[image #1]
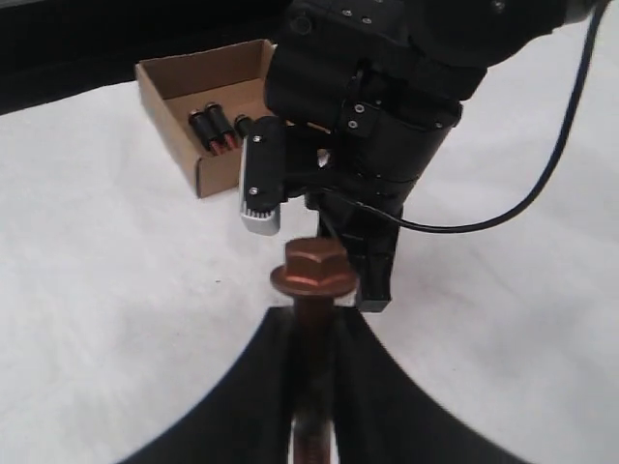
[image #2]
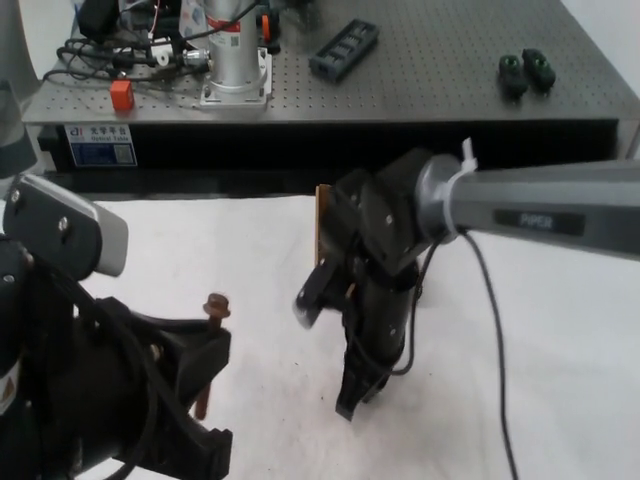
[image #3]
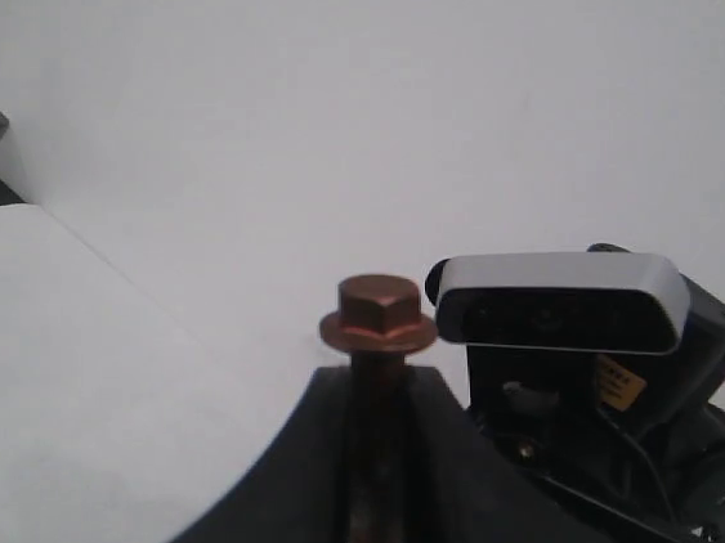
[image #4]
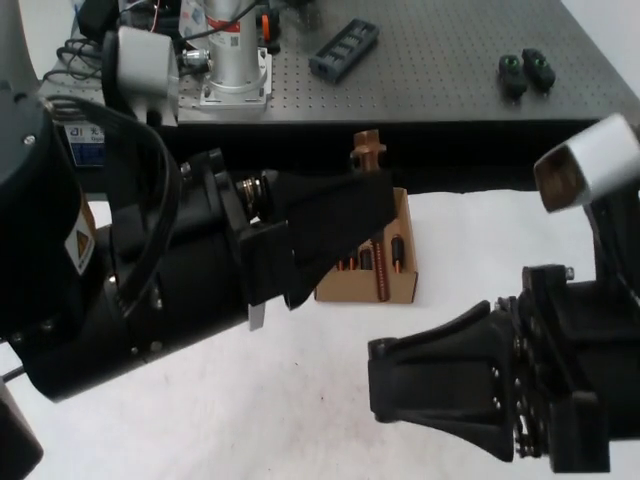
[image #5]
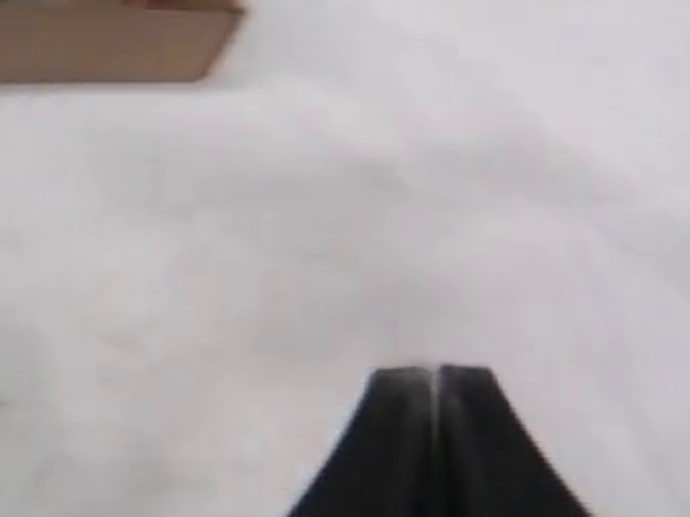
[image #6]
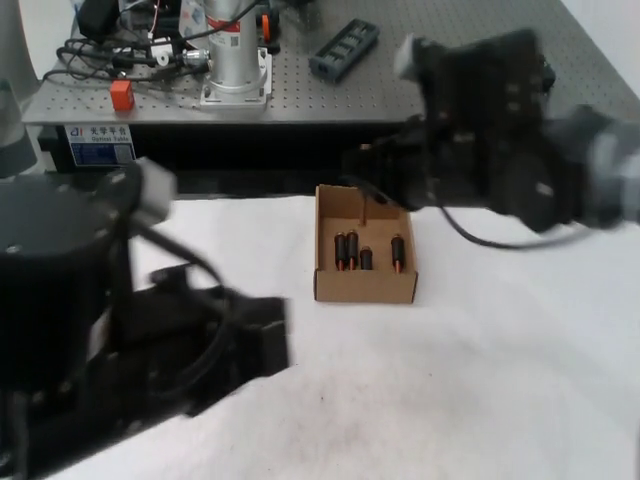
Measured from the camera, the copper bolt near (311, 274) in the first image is 105 millimetres away.
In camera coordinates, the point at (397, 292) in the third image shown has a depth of 107 millimetres.
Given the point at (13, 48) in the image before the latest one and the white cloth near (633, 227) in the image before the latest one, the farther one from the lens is the white cloth near (633, 227) in the image before the latest one.
